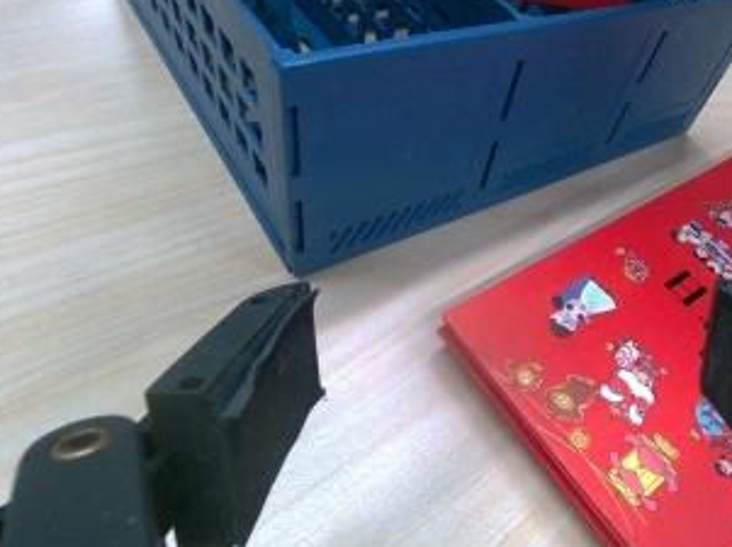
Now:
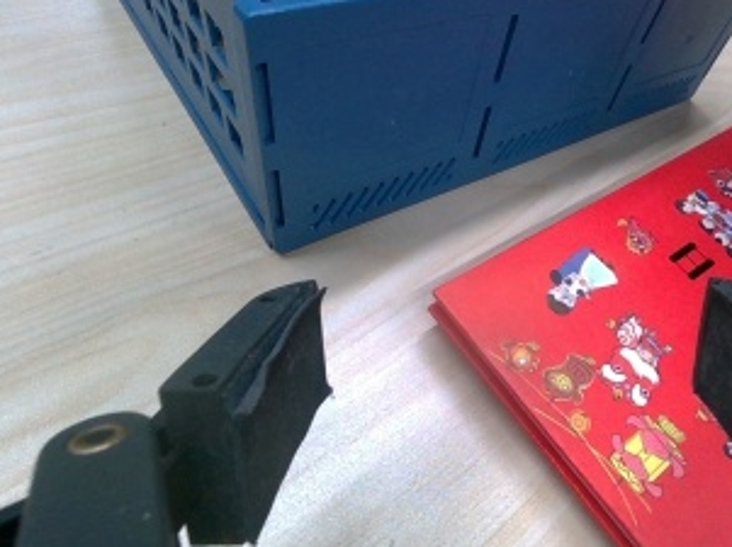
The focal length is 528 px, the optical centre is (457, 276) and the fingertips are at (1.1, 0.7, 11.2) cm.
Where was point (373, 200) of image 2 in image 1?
[386, 228]
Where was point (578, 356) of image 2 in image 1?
[578, 377]
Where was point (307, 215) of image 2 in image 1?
[325, 242]
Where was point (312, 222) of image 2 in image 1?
[329, 248]
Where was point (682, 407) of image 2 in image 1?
[675, 426]
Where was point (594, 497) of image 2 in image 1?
[593, 510]
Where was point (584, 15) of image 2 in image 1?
[585, 59]
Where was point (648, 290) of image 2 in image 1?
[644, 315]
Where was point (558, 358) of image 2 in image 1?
[559, 378]
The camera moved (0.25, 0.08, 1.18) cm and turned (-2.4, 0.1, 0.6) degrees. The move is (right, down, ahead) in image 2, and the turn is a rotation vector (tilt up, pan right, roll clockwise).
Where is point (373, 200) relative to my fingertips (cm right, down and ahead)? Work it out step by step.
Match in image 1: (386, 228)
Lens distortion: small
With the camera's turn undone = (386, 228) rotated by (2.4, -0.1, -0.6) degrees = (384, 206)
Shift in x = 384 - 373 = 11 px
Pixels from centre = 384 - 457 = -73 px
Depth = (focal length × move right - pixels from centre × move ahead) / shift = (528 × 0.25 - (-73) × 1.18) / 11 = (132 - (-86.14)) / 11 = 218.14 / 11 = 19.8 cm
Right of the camera = (x - centre x) × depth / focal length = (373 - 457) × 19.8 / 528 = -3.1 cm
Down from the camera = (y - centre y) × depth / focal length = (200 - 276) × 19.8 / 528 = -2.9 cm
From the fingertips = (right, down, depth) - fingertips = (-3.1, -2.9, 19.8) - (1.1, 0.7, 11.2) = (-4.2, -3.6, 8.6) cm
If I closed now, would that point be between the fingertips? no
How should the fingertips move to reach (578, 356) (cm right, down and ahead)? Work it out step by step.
Match in image 1: (578, 377)
Lens distortion: small
With the camera's turn undone = (578, 377) rotated by (2.4, -0.1, -0.6) degrees = (577, 353)
Shift in y = 353 - 356 = -3 px, too small to triangulate
Estimated depth ≈ 16.2 cm
Right of the camera = (x - centre x) × depth / focal length = (578 - 457) × 16.2 / 528 = 3.7 cm
Down from the camera = (y - centre y) × depth / focal length = (356 - 276) × 16.2 / 528 = 2.5 cm
From the fingertips = (right, down, depth) - fingertips = (3.7, 2.5, 16.2) - (1.1, 0.7, 11.2) = (2.6, 1.8, 5.0) cm
If I closed now, would that point be between the fingertips? no
